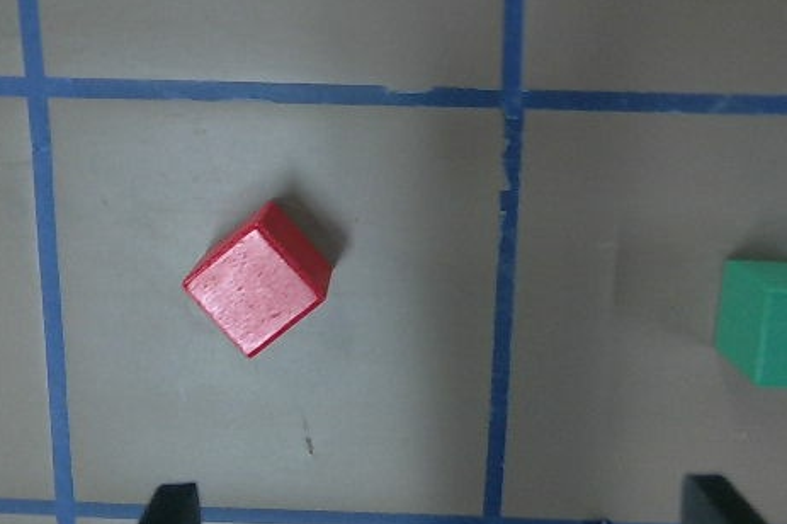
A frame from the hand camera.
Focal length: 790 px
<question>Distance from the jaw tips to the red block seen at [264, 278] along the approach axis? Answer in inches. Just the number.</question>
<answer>8.1</answer>
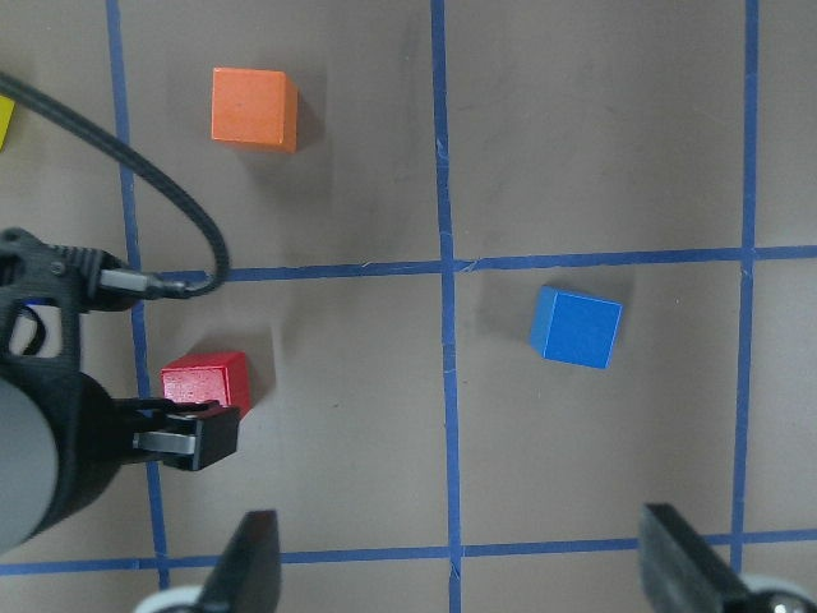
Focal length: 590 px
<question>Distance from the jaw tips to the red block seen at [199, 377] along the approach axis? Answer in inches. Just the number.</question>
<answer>10.4</answer>
